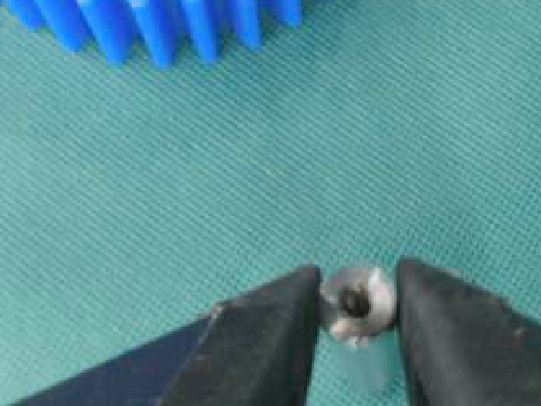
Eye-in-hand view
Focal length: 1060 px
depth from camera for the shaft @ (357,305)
16.1 centimetres or so.
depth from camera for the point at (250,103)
19.7 centimetres or so.
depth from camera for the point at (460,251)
18.7 centimetres or so.
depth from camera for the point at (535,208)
18.8 centimetres or so.
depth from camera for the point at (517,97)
19.4 centimetres or so.
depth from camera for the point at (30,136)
19.8 centimetres or so.
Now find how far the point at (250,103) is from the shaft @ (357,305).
Looks like 5.2 centimetres.
